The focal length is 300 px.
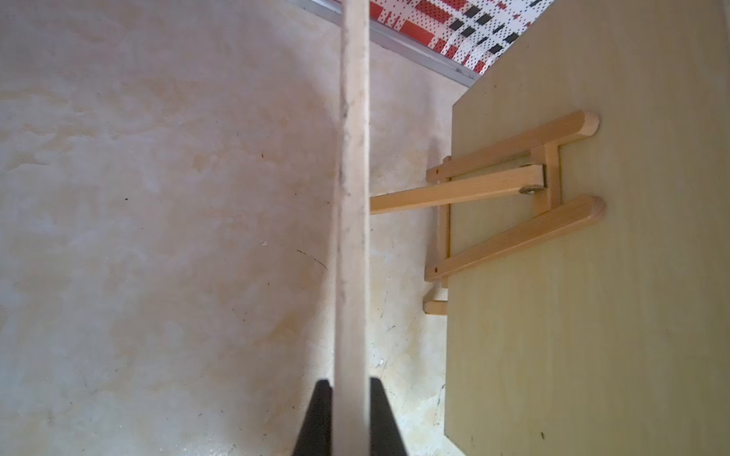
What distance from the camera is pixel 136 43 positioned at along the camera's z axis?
299 mm

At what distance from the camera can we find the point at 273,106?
37.3 centimetres

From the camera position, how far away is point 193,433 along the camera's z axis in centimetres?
28.8

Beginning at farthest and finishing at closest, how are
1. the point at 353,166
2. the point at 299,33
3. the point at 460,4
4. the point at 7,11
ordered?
the point at 460,4 → the point at 299,33 → the point at 7,11 → the point at 353,166

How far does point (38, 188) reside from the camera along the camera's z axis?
0.247 meters

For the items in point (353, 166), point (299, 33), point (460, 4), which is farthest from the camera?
point (460, 4)

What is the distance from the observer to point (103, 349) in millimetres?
259

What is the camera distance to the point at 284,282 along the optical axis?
0.355 metres

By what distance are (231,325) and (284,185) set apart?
16.4cm

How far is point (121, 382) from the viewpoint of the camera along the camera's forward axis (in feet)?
0.863

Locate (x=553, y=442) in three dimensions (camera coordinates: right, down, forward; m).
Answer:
(0.153, 0.164, 0.255)

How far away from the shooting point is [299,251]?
370 mm

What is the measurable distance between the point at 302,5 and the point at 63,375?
0.495 meters

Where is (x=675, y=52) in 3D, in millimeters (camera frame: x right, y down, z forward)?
(199, -105, 204)

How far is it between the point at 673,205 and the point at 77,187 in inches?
18.18

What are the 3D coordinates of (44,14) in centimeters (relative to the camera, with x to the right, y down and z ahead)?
(-30.2, -18.8, 26.2)

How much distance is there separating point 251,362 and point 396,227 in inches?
10.38

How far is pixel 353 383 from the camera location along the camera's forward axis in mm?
67

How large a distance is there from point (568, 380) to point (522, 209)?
14.3 cm

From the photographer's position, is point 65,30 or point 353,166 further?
point 65,30

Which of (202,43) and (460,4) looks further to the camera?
(460,4)

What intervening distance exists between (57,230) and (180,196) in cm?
10.2

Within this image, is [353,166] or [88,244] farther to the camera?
[88,244]
